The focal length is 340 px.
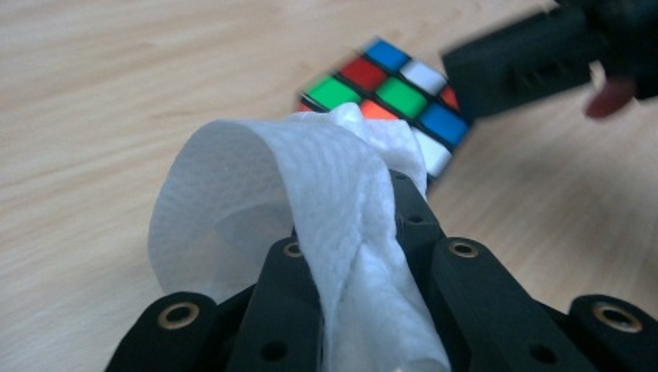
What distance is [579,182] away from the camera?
0.201 metres

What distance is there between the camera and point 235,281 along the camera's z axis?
0.105 metres

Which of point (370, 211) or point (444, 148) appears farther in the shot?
point (444, 148)

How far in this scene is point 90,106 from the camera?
0.552 feet

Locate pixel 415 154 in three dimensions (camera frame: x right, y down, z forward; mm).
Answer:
(24, -9, 95)

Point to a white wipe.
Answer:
(326, 202)

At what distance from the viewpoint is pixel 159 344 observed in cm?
5.2

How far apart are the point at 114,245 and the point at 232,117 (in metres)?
0.084

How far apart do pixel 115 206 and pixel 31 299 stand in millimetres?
42

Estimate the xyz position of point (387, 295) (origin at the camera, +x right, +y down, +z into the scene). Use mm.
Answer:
(11, 20, 62)

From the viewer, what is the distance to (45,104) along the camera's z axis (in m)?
0.164

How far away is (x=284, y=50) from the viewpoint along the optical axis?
222 millimetres

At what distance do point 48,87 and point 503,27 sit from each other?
8.42 inches

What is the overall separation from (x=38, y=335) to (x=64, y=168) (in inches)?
2.77

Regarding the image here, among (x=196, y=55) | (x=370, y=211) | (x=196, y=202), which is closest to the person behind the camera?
(x=370, y=211)

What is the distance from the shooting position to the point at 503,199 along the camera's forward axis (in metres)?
0.183

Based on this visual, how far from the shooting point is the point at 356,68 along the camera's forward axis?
0.131m

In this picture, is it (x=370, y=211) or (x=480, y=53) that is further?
(x=480, y=53)
